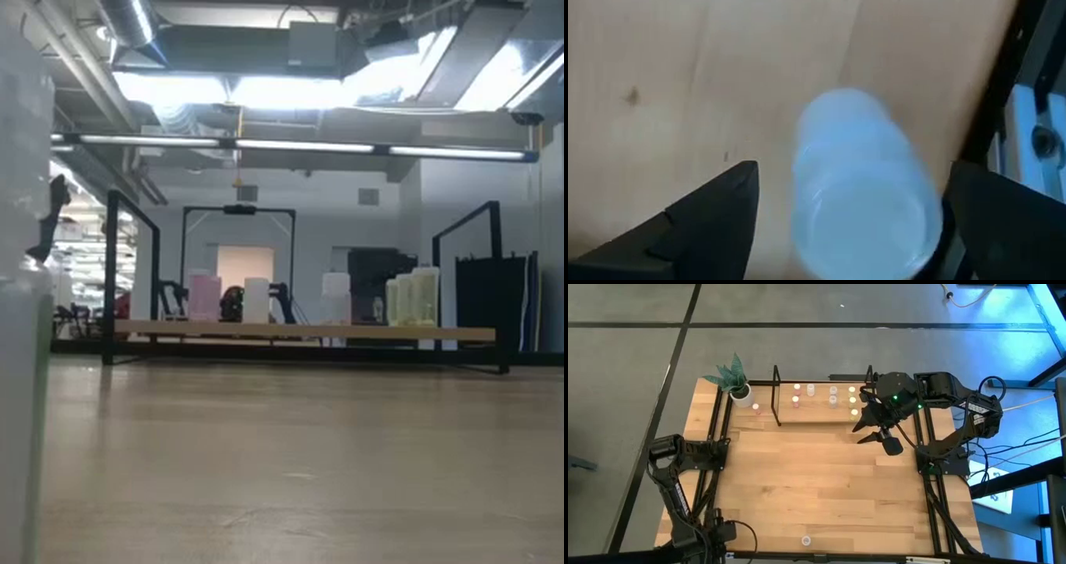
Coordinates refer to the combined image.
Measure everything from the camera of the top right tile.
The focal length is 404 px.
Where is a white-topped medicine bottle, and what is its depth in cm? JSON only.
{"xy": [863, 200], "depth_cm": 8.2}
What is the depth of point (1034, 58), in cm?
13.5
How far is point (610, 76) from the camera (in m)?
0.137
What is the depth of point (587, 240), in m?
0.154
